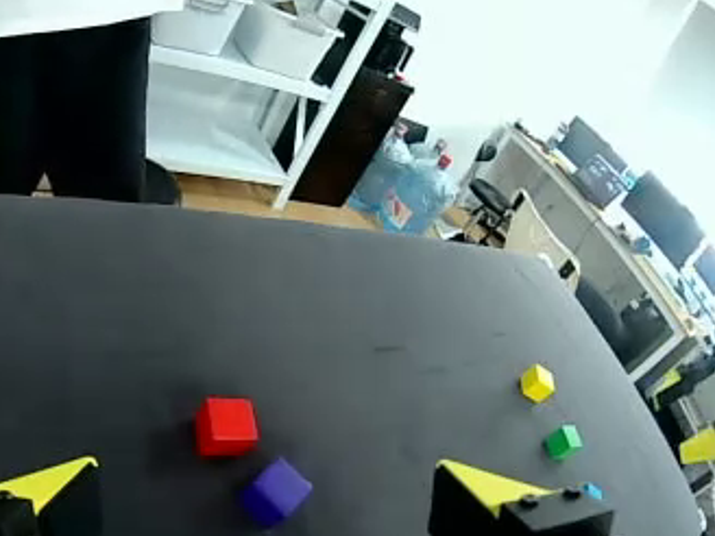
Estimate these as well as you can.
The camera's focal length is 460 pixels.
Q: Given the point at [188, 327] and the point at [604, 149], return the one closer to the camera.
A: The point at [188, 327]
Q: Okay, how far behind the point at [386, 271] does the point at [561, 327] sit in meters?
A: 0.20 metres
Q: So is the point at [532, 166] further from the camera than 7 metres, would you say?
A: No
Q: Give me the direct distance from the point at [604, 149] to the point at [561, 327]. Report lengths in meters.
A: 2.61 metres
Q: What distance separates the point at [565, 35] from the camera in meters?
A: 2.61 metres
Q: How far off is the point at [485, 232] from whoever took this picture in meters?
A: 2.60 metres
